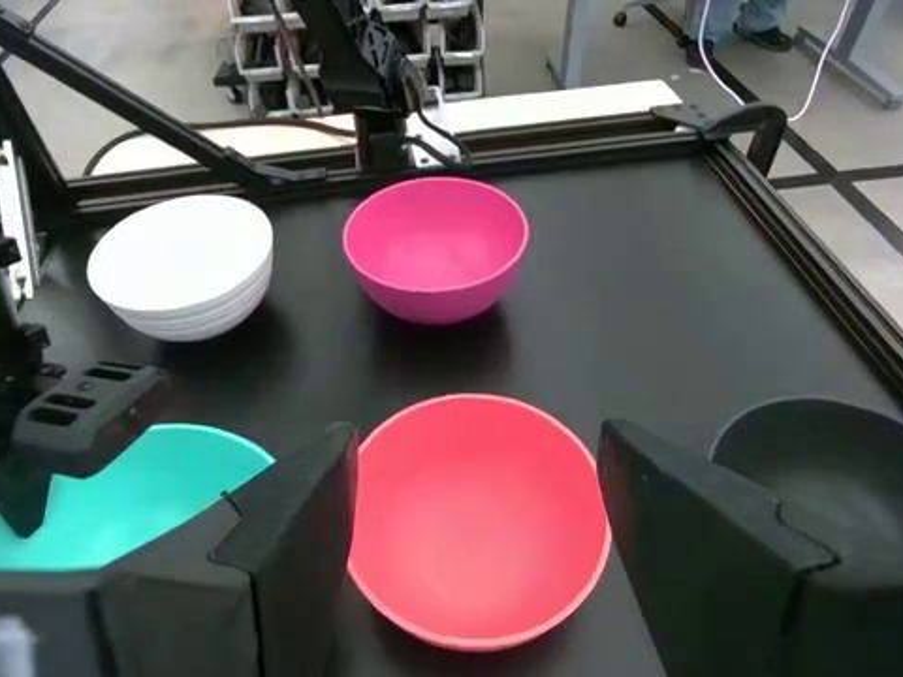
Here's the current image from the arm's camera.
In the gripper's camera frame, the direction toward the black bowl seen at x=849, y=463 is down.
In the gripper's camera frame, the direction toward the green bowl seen at x=187, y=461 is down.
In the gripper's camera frame, the direction toward the red bowl seen at x=480, y=529 is down.
The green bowl seen at x=187, y=461 lies ahead of the gripper tips, along the gripper axis, by nineteen centimetres.
Ignoring sideways offset, the black bowl seen at x=849, y=463 is ahead of the fingertips along the tool axis by twenty-two centimetres.
The side offset from the fingertips to the green bowl seen at x=187, y=461 works out to fourteen centimetres left.
The axial distance from the jaws to the red bowl seen at x=480, y=529 is twenty-one centimetres.
